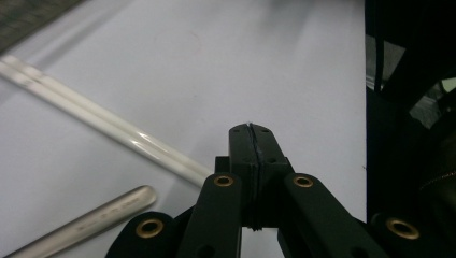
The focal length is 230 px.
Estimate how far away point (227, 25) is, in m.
0.228
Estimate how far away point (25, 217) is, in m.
0.115
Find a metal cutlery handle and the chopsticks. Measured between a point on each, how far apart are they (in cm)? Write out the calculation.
Metal cutlery handle: at (85, 223), depth ≈ 11.6 cm
Chopsticks: at (108, 126), depth ≈ 14.9 cm
Gap in the image plane ≈ 4.9 cm
Depth gap = 14.9 − 11.6 = 3.3 cm
Distance = √(gap in the image plane² + depth gap²) = √(4.9² + 3.3²) = 5.9 cm
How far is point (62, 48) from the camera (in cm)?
17.7
